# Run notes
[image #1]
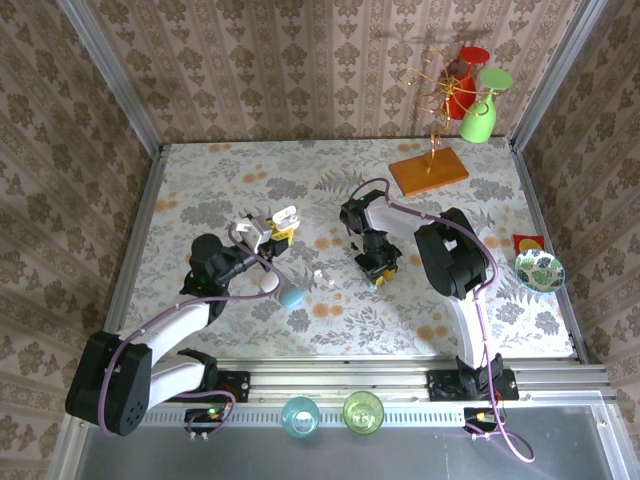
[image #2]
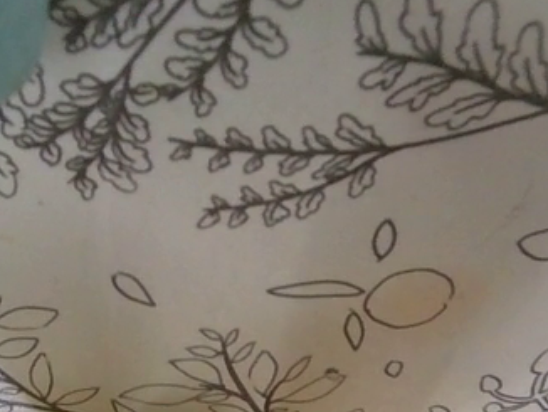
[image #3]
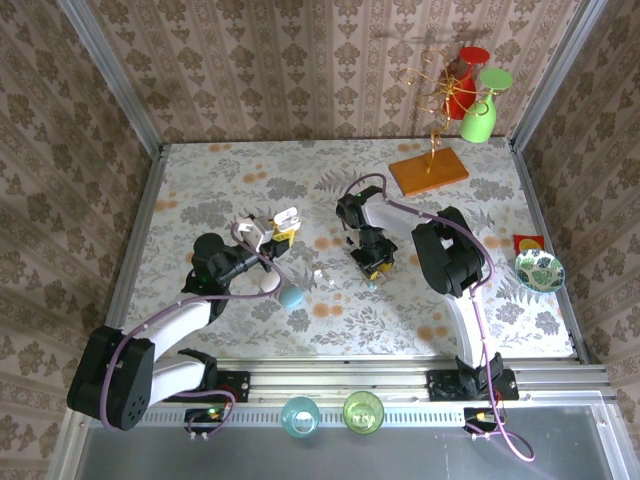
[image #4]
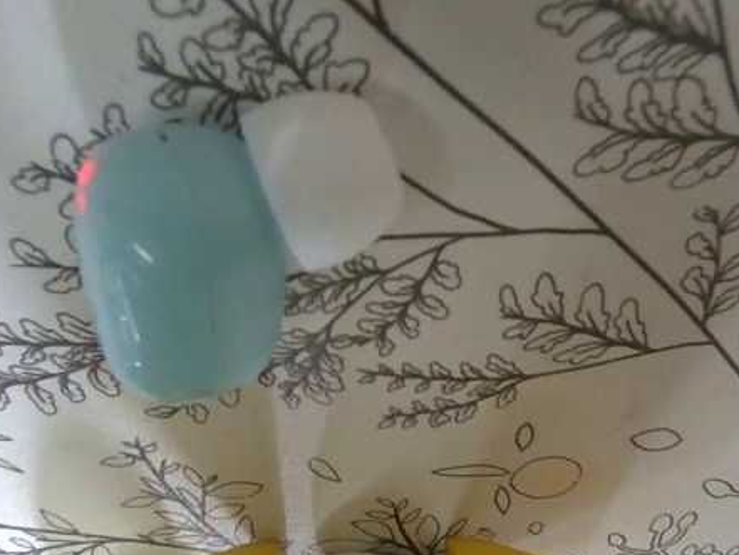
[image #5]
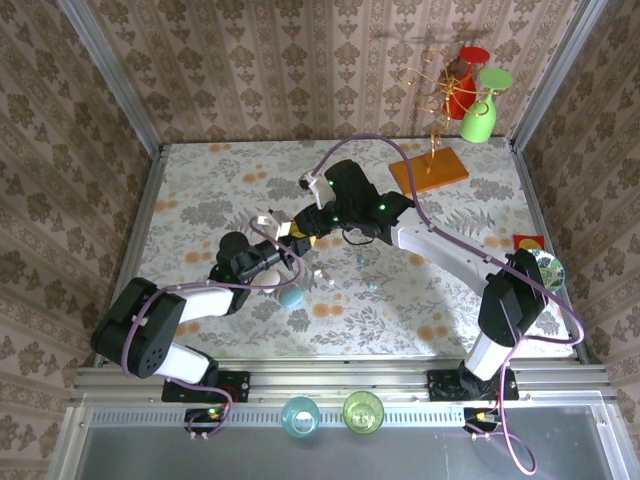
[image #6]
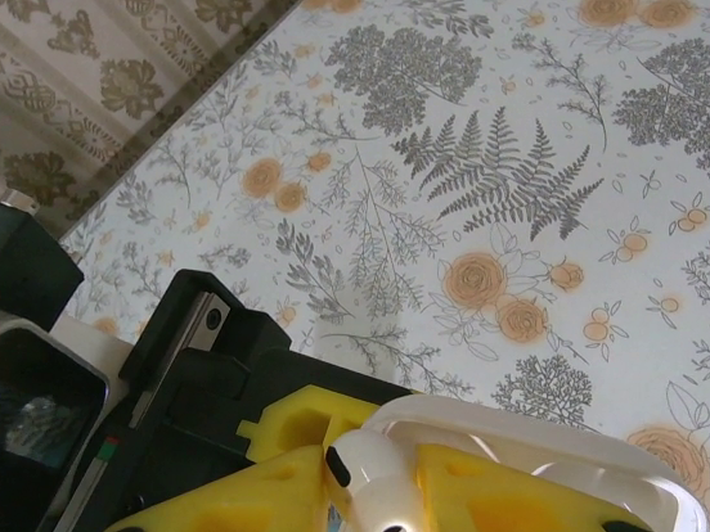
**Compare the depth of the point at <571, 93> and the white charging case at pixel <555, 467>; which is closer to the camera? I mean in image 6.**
The white charging case at pixel <555, 467>

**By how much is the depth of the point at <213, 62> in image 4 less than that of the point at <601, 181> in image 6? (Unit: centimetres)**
28 cm

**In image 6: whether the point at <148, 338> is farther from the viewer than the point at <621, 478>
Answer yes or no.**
Yes

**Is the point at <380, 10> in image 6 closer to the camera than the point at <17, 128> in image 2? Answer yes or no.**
No

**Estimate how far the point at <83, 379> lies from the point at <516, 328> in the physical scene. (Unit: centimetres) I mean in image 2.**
Around 5 cm

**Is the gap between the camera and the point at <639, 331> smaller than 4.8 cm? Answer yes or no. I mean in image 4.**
No

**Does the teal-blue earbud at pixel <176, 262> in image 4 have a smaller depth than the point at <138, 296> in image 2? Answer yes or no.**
Yes

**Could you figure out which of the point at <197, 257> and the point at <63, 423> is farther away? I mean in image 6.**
The point at <197, 257>

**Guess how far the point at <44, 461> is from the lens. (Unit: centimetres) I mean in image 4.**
Around 7 cm

